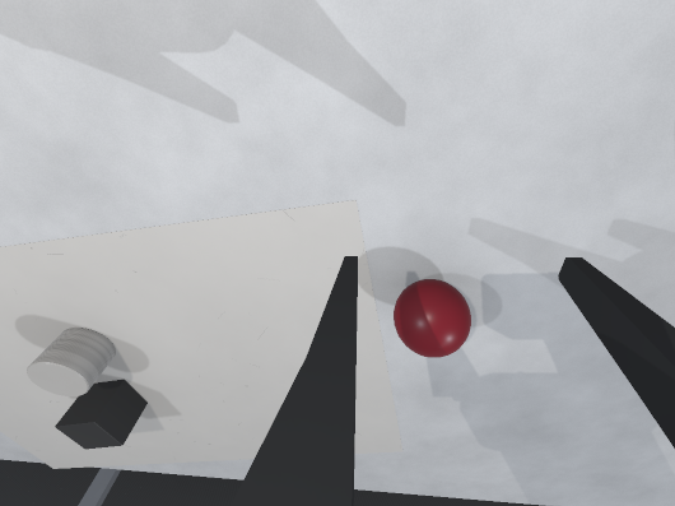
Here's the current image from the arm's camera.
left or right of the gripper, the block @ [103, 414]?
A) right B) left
B
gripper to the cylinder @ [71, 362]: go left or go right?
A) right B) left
B
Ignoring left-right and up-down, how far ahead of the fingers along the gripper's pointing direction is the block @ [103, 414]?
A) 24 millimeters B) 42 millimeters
B
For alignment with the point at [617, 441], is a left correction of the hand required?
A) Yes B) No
B
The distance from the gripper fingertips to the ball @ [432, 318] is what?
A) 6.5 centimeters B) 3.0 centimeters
A
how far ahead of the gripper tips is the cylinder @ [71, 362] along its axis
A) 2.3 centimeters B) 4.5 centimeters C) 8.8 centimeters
B
